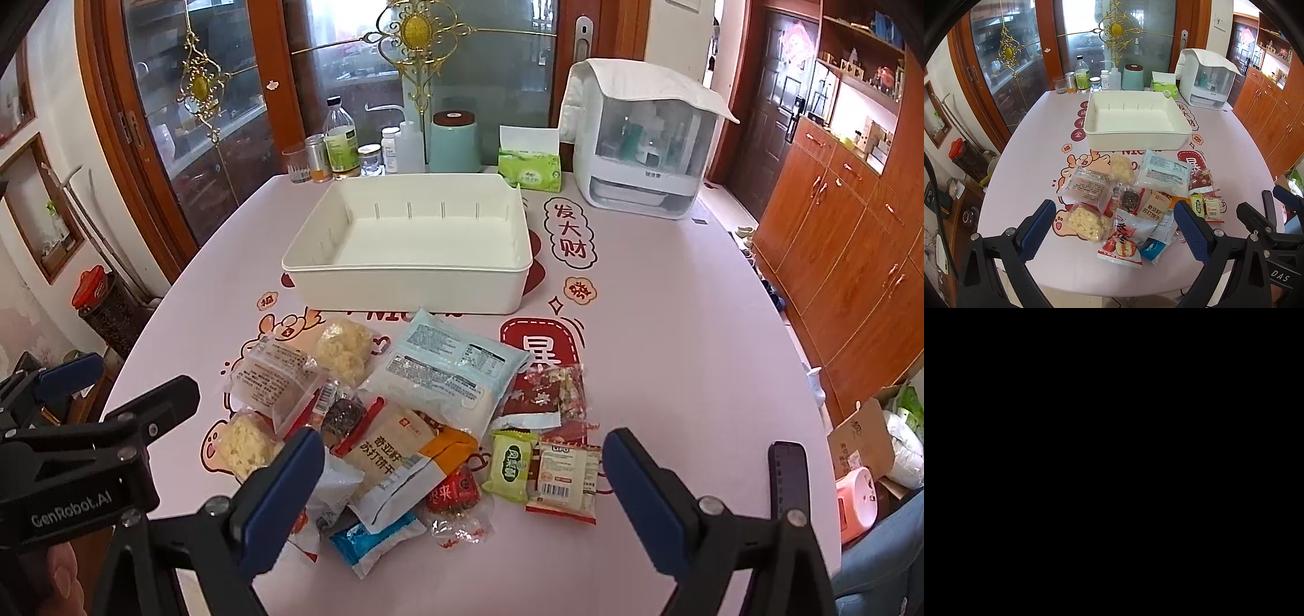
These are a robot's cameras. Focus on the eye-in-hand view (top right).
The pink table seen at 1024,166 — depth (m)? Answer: The depth is 0.415 meters.
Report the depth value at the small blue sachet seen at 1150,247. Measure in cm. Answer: 26.2 centimeters, roughly.
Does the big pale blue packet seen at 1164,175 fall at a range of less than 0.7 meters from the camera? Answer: Yes
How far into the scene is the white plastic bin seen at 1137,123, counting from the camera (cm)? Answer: The white plastic bin seen at 1137,123 sits about 52.5 centimeters away.
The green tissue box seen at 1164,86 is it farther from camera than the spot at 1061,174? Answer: Yes
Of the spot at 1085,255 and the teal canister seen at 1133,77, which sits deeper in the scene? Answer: The farther one is the teal canister seen at 1133,77.
